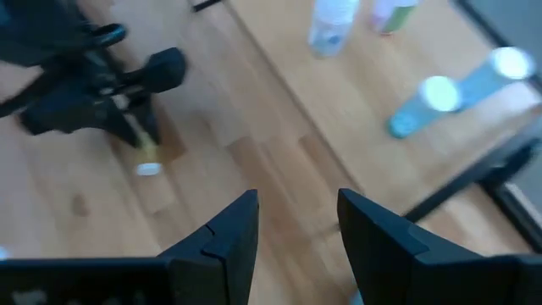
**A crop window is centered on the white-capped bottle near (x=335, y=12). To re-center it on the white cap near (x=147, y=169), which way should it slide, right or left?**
left

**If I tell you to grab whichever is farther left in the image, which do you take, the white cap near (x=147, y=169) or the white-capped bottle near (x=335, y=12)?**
the white cap

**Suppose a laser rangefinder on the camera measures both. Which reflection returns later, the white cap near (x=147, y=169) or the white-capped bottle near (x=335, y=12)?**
the white cap

